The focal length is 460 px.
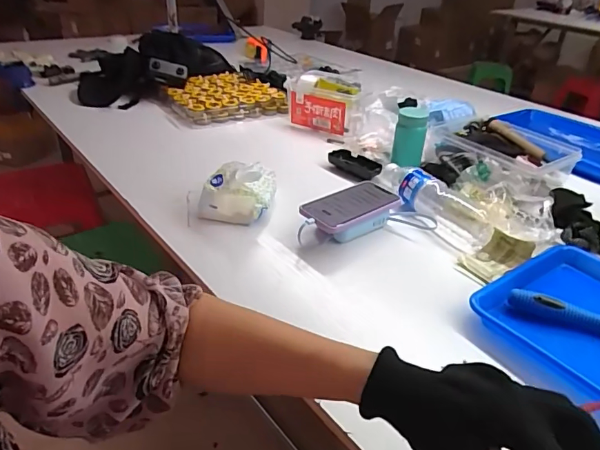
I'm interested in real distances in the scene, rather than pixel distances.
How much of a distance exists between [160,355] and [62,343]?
0.096 meters

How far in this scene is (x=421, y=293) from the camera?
62.5cm

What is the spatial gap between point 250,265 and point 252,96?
64.9 cm

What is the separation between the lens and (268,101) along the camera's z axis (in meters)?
1.160

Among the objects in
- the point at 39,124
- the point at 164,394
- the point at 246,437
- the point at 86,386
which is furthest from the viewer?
the point at 39,124

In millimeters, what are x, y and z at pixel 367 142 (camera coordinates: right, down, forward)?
(138, -167, 928)

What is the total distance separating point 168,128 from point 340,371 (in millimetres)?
875

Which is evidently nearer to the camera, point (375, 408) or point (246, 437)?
point (375, 408)

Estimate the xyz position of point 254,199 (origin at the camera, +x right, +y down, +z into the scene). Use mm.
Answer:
(-71, -41, 716)

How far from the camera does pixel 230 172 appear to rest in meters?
0.712

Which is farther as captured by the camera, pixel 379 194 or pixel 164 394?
pixel 379 194

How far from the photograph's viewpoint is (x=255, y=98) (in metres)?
1.166

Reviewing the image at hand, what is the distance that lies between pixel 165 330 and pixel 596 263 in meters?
0.622

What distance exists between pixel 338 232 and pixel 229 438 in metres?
0.804

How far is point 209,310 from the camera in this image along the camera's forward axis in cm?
36.7

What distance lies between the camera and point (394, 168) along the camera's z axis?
83.0 cm

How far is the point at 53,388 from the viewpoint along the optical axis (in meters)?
0.260

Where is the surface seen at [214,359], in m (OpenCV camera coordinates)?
(-0.065, 0.103, 0.349)

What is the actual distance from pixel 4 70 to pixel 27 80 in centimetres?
5.2

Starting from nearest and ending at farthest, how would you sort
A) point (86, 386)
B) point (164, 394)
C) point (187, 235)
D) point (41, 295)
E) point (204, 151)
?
point (41, 295) → point (86, 386) → point (164, 394) → point (187, 235) → point (204, 151)

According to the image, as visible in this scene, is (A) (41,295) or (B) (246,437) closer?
(A) (41,295)

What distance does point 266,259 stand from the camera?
2.138 ft

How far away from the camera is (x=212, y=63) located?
1351mm
